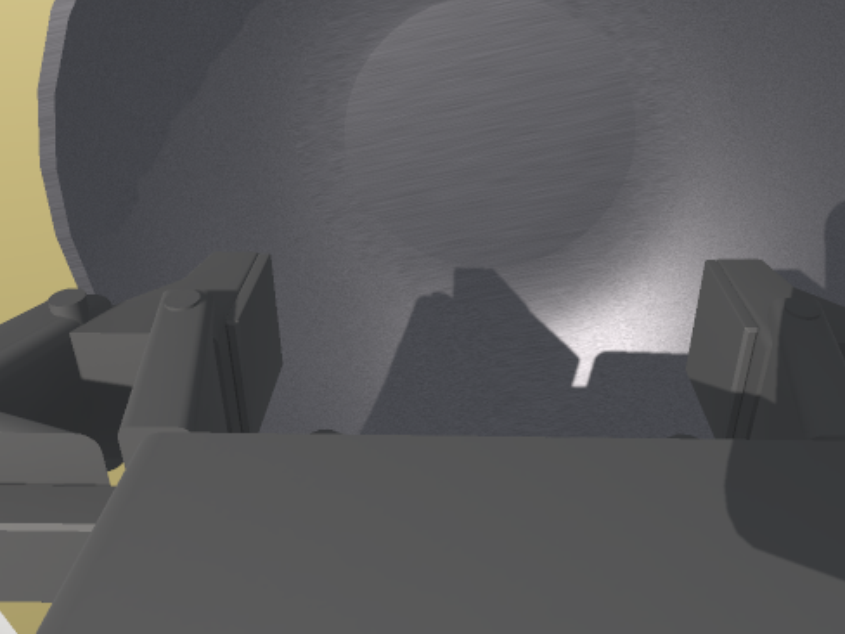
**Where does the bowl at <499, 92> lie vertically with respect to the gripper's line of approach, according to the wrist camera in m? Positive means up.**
+0.016

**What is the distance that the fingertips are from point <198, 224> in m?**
0.085

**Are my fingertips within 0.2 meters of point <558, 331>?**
Yes

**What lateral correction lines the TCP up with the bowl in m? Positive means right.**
+0.005

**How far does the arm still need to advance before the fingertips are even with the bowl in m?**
0.070

